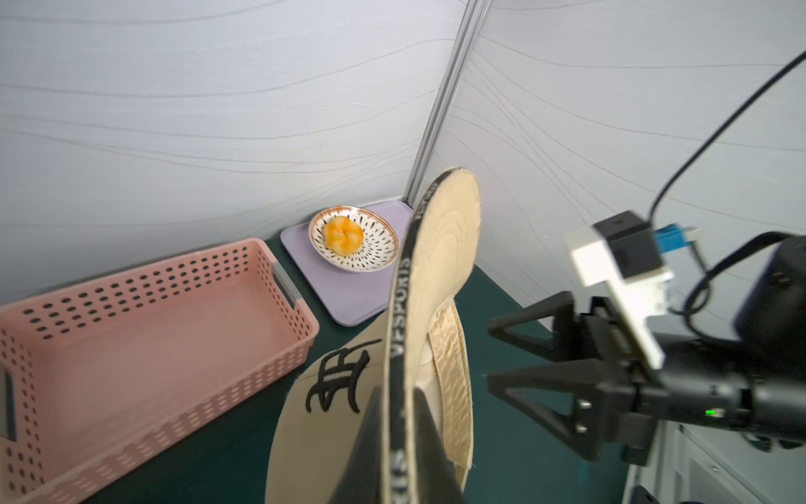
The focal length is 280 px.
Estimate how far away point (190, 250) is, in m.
0.526
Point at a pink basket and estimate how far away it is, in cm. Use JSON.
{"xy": [135, 352], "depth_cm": 38.5}
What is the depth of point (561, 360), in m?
0.250
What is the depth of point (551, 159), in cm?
61.3
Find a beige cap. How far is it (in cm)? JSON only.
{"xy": [407, 352], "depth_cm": 7.0}
